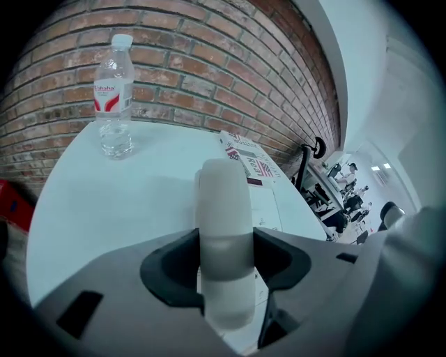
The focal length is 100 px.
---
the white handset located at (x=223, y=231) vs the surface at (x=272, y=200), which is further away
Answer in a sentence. As for the white handset located at (x=223, y=231) and the surface at (x=272, y=200), the farther away is the surface at (x=272, y=200).
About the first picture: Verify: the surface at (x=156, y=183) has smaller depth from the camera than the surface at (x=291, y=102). Yes.
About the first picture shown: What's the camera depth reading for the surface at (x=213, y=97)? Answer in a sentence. The depth of the surface at (x=213, y=97) is 33.5 centimeters.
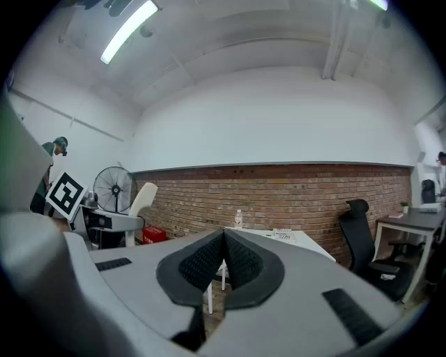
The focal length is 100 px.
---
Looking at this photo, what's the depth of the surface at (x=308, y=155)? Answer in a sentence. The surface at (x=308, y=155) has a depth from the camera of 83.7 centimeters.
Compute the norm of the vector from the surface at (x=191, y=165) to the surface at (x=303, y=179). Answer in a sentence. The segment joining the surface at (x=191, y=165) and the surface at (x=303, y=179) has a length of 126.9 centimeters.
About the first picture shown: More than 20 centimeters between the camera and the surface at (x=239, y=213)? No.
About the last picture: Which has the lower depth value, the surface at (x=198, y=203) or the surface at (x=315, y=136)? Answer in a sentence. Depth-wise, of the surface at (x=198, y=203) and the surface at (x=315, y=136), the nearer is the surface at (x=315, y=136).
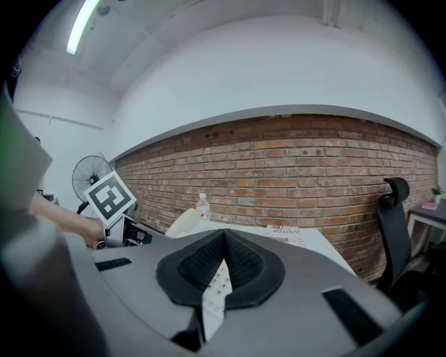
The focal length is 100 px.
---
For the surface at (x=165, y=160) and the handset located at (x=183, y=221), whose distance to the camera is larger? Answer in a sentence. Looking at the surface at (x=165, y=160) and the handset located at (x=183, y=221), the one further back is the surface at (x=165, y=160).
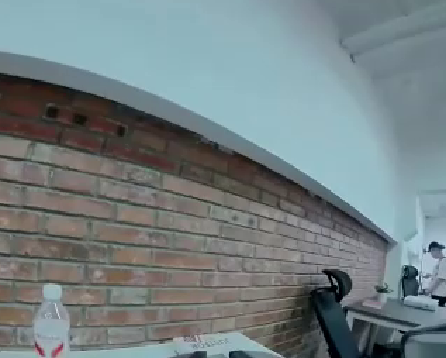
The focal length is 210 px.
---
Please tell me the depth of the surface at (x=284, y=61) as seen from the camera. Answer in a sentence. Relative to the camera, the surface at (x=284, y=61) sits at a depth of 95.4 centimeters.
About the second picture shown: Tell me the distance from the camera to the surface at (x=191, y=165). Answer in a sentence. Measured from the camera, the surface at (x=191, y=165) is 124.3 centimeters away.
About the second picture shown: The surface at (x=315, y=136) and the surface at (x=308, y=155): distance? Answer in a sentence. Going straight from the surface at (x=315, y=136) to the surface at (x=308, y=155) covers 24.3 centimeters.
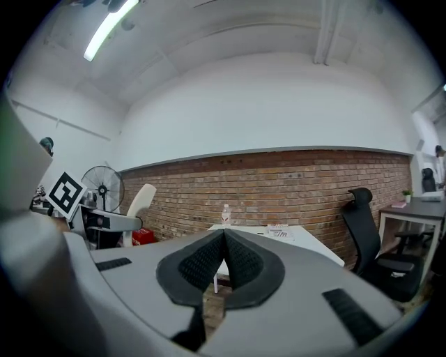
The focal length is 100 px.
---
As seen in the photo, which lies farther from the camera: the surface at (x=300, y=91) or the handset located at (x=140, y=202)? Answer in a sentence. Of the surface at (x=300, y=91) and the handset located at (x=140, y=202), the more remote from the camera is the surface at (x=300, y=91).
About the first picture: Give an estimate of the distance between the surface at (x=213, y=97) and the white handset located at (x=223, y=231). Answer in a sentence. Taking depth into account, the surface at (x=213, y=97) and the white handset located at (x=223, y=231) are 43.2 centimeters apart.
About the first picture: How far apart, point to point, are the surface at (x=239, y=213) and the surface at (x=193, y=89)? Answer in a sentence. The vector from the surface at (x=239, y=213) to the surface at (x=193, y=89) has a length of 40.6 centimeters.
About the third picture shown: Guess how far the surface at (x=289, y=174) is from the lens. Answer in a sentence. Along the camera's viewing axis, the surface at (x=289, y=174) is 55.1 centimeters out.
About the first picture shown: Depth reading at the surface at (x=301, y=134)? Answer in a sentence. Measured from the camera, the surface at (x=301, y=134) is 72.5 centimeters away.
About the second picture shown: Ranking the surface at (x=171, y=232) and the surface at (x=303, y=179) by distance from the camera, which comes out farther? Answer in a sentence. Between the surface at (x=171, y=232) and the surface at (x=303, y=179), the one lying at greater depth is the surface at (x=171, y=232).
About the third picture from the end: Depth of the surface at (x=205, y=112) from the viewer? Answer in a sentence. The picture puts the surface at (x=205, y=112) at a depth of 60.2 centimeters.
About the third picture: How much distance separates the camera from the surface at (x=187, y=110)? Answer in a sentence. Looking through the camera, the surface at (x=187, y=110) is about 65.7 centimeters away.
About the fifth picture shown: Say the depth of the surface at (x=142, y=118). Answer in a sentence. The surface at (x=142, y=118) has a depth from the camera of 148.9 centimeters.
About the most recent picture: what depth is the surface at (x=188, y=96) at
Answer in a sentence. The surface at (x=188, y=96) lies at roughly 118.1 centimeters from the camera.
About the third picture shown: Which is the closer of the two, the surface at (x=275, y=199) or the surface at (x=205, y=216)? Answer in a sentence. Looking at the surface at (x=275, y=199) and the surface at (x=205, y=216), the camera sits closer to the surface at (x=205, y=216).
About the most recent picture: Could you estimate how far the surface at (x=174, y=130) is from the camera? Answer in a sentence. The surface at (x=174, y=130) lies at roughly 115.1 centimeters from the camera.
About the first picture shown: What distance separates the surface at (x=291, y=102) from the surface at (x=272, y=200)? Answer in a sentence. distance from the surface at (x=291, y=102) to the surface at (x=272, y=200) is roughly 61.1 centimeters
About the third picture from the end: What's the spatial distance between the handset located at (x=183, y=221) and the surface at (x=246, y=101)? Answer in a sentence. Between the handset located at (x=183, y=221) and the surface at (x=246, y=101), the distance is 63.9 centimeters.
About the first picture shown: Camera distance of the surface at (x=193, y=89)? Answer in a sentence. Seen from the camera, the surface at (x=193, y=89) lies at a depth of 28.8 centimeters.
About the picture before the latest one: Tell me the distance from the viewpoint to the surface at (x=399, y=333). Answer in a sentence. The surface at (x=399, y=333) is at a depth of 187.8 centimeters.
